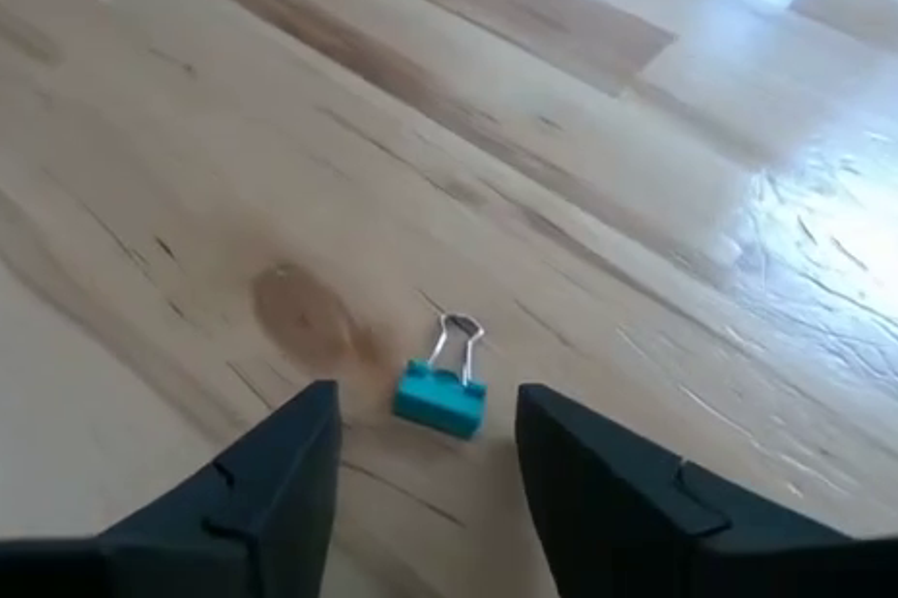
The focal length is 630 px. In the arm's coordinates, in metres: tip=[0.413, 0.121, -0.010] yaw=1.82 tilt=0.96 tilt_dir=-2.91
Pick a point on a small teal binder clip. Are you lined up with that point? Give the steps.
Small teal binder clip: at (440, 395)
Going straight down, the gripper lands at: (437, 413)
Offset right in the image ~ 0.001 m
Offset up in the image ~ 0.004 m
Image right, in the arm's axes = (cos(yaw), sin(yaw)) = (cos(1.82), sin(1.82)) = (-0.247, 0.969)
Image up, in the arm's axes = (-sin(yaw), cos(yaw)) = (-0.969, -0.247)
Move = offset right * image right + offset up * image up = 0.001 * (-0.247, 0.969) + 0.004 * (-0.969, -0.247) = (-0.004, 0.000) m
Goal = tip + move = (0.413, 0.121) + (-0.004, 0.000) = (0.409, 0.121) m
Distance to move = sqrt((-0.004)**2 + 0.000**2) = 0.004 m
Lined up (within 0.02 m)? 0.004 < 0.02, so yes
